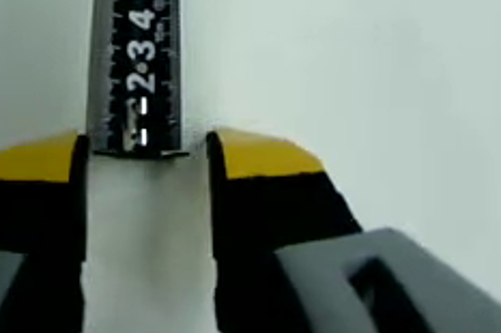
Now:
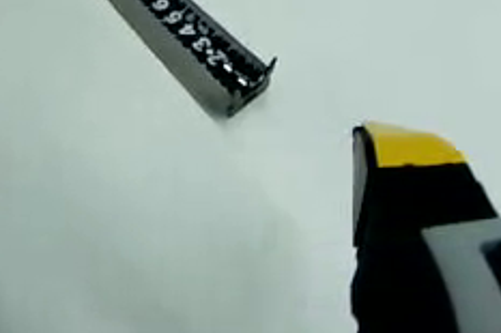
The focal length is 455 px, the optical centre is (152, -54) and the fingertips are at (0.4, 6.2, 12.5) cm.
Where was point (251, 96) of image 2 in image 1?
[143, 156]
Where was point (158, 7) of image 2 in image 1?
out of view
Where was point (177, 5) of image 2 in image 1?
out of view
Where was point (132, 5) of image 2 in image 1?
out of view
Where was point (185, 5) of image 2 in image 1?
out of view
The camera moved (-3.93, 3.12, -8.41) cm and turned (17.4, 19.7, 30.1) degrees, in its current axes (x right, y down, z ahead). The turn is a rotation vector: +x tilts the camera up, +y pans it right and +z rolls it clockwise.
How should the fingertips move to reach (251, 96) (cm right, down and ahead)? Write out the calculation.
Same point in image 1: (143, 156)
Lens distortion: noticeable, but triangulation still works here
Without the rotation = (143, 156) rotated by (-17.4, -19.7, -30.1) degrees = (147, 374)
Disparity in y = 374 − 96 = 278 px
Pixels from centre = 374 − (-54) = 428 px
Depth = (focal length × move down − pixels from centre × move ahead) ÷ disparity = (455 × 3.12 − 428 × (-8.41)) ÷ 278 = (1419.6 − (-3599.48)) ÷ 278 = 5019.08 ÷ 278 = 18.1 cm
Right of the camera ≈ 4.2 cm
Down from the camera ≈ 6.3 cm
Offset = (right, down, depth) − fingertips = (4.2, 6.3, 18.1) − (0.4, 6.2, 12.5) = (3.8, 0.1, 5.6) cm
Is that point where the fingertips would close? no
